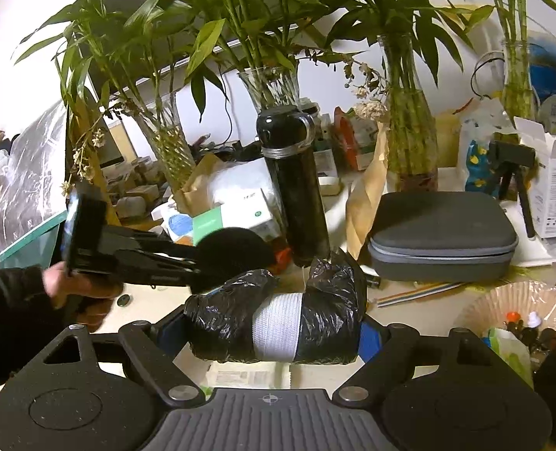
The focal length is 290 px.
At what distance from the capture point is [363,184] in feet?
1.383

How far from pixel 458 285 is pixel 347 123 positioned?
55.9 cm

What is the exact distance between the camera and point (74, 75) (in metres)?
0.410

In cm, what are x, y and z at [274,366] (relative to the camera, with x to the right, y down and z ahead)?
(-0.4, 16.2, 30.9)

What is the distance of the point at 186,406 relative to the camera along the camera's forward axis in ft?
0.167

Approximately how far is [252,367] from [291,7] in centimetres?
55.1

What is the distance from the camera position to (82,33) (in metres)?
0.364

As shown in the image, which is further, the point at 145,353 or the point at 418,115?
the point at 418,115

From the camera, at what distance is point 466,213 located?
341mm

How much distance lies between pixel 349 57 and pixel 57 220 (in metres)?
0.715

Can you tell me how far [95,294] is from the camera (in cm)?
27.0

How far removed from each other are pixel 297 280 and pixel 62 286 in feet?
1.051

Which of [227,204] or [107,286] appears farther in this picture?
[227,204]

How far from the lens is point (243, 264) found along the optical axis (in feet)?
1.249

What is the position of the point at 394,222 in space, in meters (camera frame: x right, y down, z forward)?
(0.156, -0.005, 0.370)

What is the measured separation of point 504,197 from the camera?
443mm
